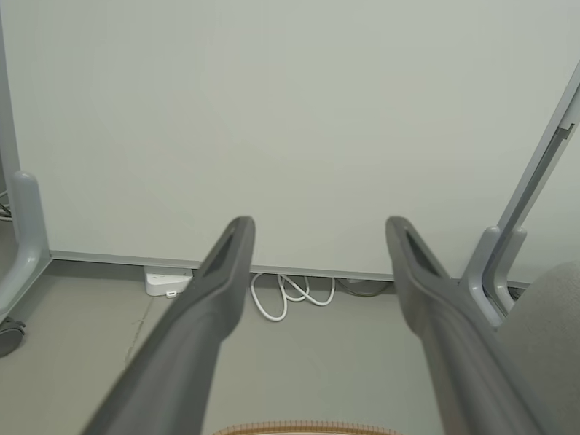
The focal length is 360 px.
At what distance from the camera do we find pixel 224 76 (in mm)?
583

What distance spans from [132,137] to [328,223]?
0.398 m

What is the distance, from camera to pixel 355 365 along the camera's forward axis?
0.701 meters

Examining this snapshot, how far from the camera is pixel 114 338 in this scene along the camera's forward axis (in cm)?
68.4

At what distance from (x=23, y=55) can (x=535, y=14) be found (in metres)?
0.833

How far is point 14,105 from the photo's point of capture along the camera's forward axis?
59.4 cm

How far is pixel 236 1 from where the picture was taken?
527 mm

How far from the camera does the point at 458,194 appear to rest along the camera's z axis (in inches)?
28.64

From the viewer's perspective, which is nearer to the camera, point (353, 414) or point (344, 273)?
point (353, 414)

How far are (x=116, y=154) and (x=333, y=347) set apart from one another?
0.549 meters

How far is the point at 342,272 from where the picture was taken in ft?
2.690

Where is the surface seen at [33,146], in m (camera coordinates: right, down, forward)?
(-0.428, -0.120, 0.631)

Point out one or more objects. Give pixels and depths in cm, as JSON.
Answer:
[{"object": "basket", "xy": [312, 431], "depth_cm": 44.1}]

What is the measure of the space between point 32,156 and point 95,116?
136 millimetres

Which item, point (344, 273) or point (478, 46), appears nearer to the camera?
point (478, 46)

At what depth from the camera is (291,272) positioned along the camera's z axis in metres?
0.808

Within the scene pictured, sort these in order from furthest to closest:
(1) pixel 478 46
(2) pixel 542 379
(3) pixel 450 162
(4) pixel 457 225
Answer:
1. (4) pixel 457 225
2. (3) pixel 450 162
3. (1) pixel 478 46
4. (2) pixel 542 379

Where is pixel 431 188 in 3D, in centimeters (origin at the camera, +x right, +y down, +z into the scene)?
(29.8, -6.0, 71.6)
